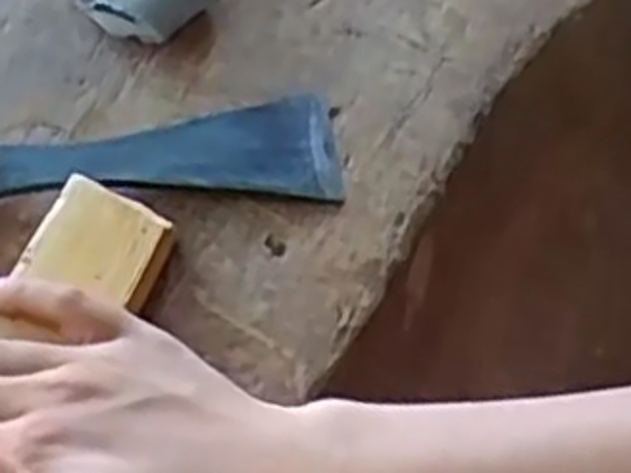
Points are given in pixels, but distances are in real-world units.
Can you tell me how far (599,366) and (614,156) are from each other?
0.09m

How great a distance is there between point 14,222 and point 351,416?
15.2cm

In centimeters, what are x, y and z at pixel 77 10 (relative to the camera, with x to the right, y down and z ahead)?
(-9.9, -9.4, 47.2)

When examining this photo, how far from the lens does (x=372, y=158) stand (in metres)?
0.45

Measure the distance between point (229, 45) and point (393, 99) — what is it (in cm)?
7.1

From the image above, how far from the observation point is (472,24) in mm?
476

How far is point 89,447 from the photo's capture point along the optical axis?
345mm

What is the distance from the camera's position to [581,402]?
384 mm

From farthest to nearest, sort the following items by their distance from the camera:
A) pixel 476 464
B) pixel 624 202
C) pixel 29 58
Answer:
pixel 624 202 > pixel 29 58 > pixel 476 464

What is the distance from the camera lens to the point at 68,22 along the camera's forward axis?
1.553ft

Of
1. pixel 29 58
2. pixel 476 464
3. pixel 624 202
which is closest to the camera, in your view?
pixel 476 464

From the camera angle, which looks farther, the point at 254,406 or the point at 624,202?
the point at 624,202

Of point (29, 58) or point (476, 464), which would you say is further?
point (29, 58)

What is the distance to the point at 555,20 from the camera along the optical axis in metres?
0.48

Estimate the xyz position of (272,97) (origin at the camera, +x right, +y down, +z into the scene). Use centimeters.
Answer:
(-1.7, -5.6, 46.2)

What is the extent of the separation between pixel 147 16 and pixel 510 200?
16.5 centimetres

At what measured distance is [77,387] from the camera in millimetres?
358

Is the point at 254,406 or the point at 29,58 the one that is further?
the point at 29,58

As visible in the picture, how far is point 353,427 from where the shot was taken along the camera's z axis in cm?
36.2

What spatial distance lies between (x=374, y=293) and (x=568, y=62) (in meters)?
0.14

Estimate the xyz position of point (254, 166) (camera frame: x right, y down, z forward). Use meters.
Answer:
(-0.023, -0.027, 0.437)

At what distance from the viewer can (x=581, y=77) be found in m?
0.50

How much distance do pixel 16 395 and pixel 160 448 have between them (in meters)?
0.05
